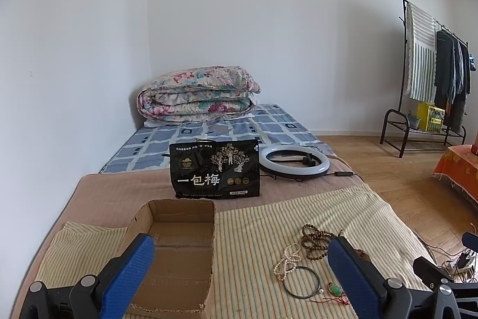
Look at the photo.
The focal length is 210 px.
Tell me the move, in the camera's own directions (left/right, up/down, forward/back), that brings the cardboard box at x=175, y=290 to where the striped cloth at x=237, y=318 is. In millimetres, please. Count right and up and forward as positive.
(109, -27, -38)
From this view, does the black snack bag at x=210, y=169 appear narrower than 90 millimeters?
Nope
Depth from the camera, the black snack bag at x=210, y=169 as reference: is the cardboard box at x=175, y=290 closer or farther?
closer
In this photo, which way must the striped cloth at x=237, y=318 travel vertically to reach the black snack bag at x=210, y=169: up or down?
up
